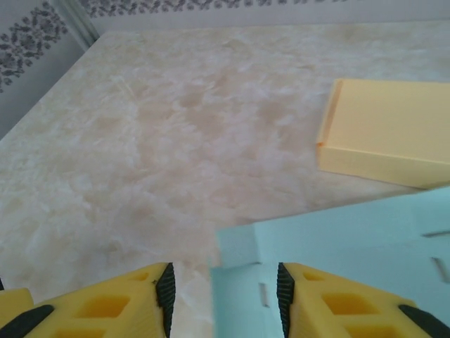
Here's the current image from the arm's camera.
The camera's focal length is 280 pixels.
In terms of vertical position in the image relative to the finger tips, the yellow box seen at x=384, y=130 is further up.
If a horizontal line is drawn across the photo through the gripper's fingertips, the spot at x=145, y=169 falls above it.
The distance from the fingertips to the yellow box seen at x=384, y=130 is 0.239 metres.
